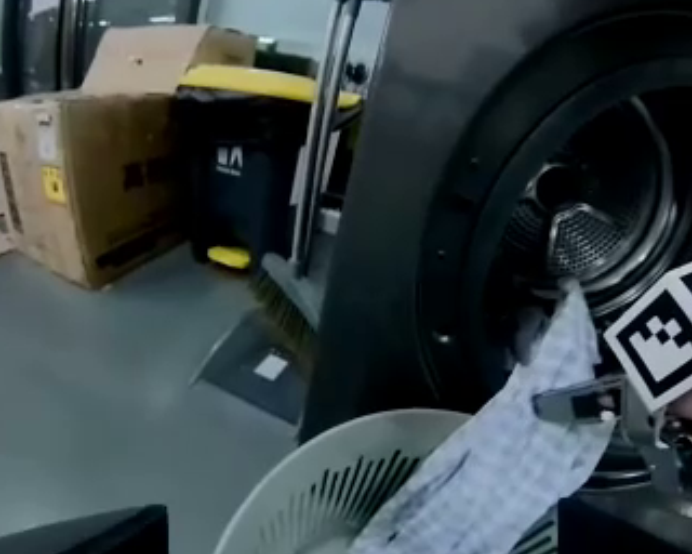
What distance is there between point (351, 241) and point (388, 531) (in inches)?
11.62

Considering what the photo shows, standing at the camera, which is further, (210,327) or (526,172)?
(210,327)

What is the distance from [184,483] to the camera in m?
0.413

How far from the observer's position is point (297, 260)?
2.033 feet

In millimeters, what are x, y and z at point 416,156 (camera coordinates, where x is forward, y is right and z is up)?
(222, 47, 83)

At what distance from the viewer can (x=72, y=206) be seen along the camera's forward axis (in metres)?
0.662

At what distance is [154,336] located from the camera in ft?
2.222

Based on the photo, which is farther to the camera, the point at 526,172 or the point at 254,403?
the point at 254,403

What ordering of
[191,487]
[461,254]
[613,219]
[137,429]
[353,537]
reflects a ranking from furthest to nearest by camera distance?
1. [613,219]
2. [137,429]
3. [191,487]
4. [353,537]
5. [461,254]

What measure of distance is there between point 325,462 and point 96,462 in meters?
0.437

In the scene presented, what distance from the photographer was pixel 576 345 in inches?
10.62

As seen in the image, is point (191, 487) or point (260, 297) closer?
point (191, 487)

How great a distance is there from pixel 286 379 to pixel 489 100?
0.593 metres

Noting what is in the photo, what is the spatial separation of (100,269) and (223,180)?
15.96 inches

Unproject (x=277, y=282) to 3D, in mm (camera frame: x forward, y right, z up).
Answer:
(646, -135, -9)

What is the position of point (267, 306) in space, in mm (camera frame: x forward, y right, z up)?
(684, -168, -59)

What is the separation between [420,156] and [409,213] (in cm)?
4.0

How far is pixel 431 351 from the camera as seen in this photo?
288 mm

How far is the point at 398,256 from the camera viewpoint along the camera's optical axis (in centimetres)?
25.3

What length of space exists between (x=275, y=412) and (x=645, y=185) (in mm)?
868

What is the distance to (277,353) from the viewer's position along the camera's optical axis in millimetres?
696

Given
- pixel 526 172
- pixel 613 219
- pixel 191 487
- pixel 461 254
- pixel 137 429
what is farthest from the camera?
pixel 613 219

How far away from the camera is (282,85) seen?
2.259ft
